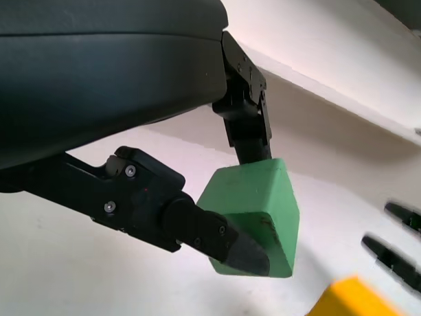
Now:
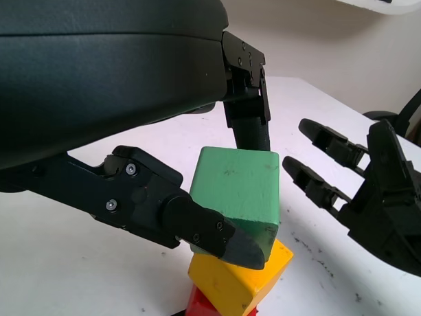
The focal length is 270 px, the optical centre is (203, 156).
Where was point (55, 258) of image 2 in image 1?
[142, 269]
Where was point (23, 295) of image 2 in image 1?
[117, 293]
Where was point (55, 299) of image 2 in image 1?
[143, 306]
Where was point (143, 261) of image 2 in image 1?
[218, 297]
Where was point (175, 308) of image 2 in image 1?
out of view
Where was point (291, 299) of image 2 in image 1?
out of view
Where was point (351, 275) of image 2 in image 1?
out of view
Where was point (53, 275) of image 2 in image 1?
[140, 283]
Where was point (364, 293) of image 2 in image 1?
out of view
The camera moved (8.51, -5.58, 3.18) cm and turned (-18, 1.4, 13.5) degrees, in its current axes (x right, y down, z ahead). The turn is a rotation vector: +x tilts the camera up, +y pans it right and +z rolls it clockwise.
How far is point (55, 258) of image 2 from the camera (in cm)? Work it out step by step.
Match in image 1: (142, 269)
Lens distortion: small
Corrected for the turn = (142, 269) rotated by (18, -1.4, -13.5) degrees = (157, 190)
Parallax in x = 157 − 55 = 102 px
Pixels from centre = 157 − 203 = -46 px
Depth = (focal length × move right − pixels from centre × move ahead) / parallax = (270 × 8.51 − (-46) × 3.18) / 102 = (2297.7 − (-146.28)) / 102 = 2443.98 / 102 = 24.0 cm
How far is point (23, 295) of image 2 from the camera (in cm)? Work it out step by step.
Match in image 1: (117, 293)
Lens distortion: small
Corrected for the turn = (117, 293) rotated by (18, -1.4, -13.5) degrees = (141, 214)
Parallax in x = 141 − 23 = 118 px
Pixels from centre = 141 − 203 = -62 px
Depth = (focal length × move right − pixels from centre × move ahead) / parallax = (270 × 8.51 − (-62) × 3.18) / 118 = (2297.7 − (-197.16)) / 118 = 2494.86 / 118 = 21.1 cm
